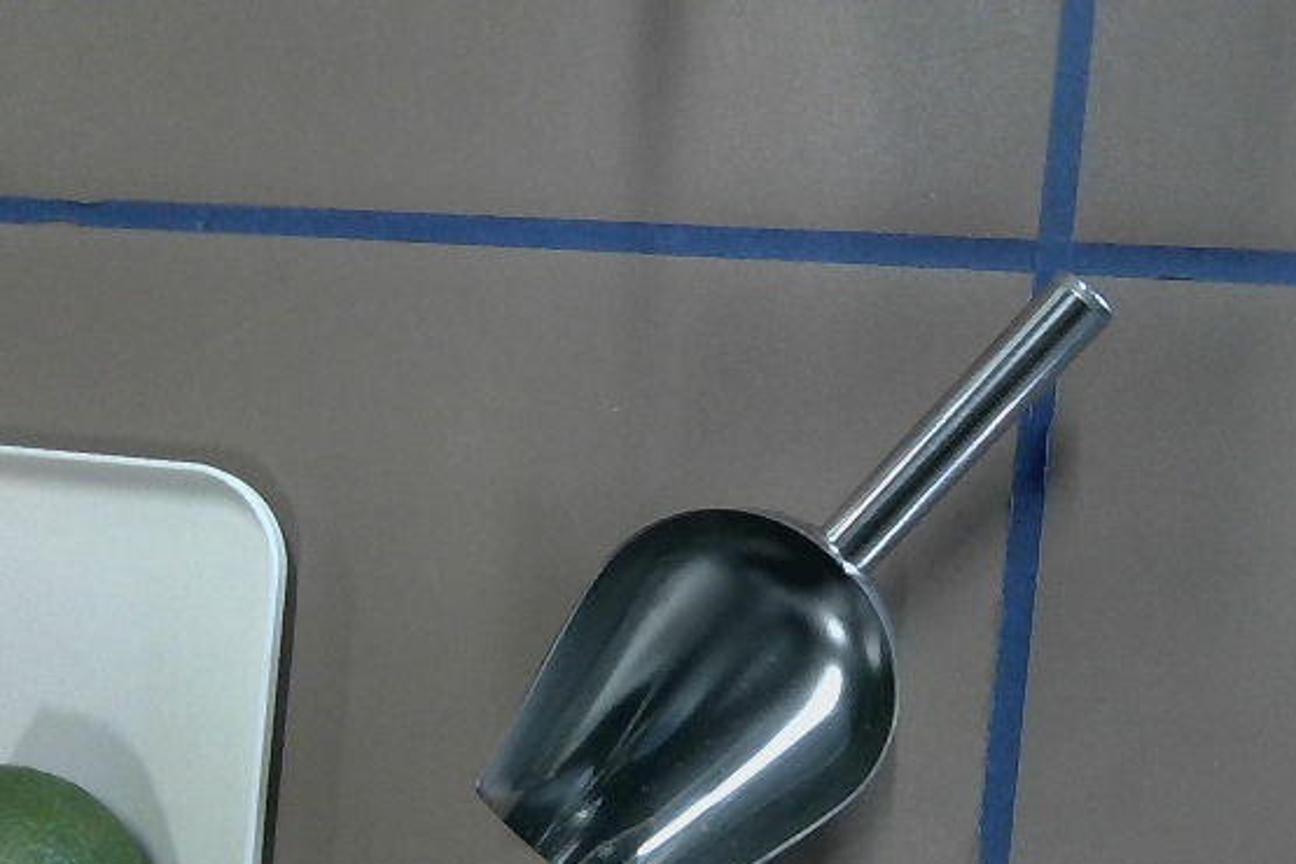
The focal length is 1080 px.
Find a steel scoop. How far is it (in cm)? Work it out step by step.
Pixel: (708, 711)
Opposite edges: (549, 860), (1105, 303)
Apparent span = √((1105 - 549)² + (860 - 303)²) = 787 px
Actual span ≈ 23.4 cm
Depth = focal length · actual span / apparent span = 1080 · 23.4 / 787 = 32.1 cm
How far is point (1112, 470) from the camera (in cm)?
32.7
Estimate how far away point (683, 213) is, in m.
0.35
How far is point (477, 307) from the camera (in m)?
0.36
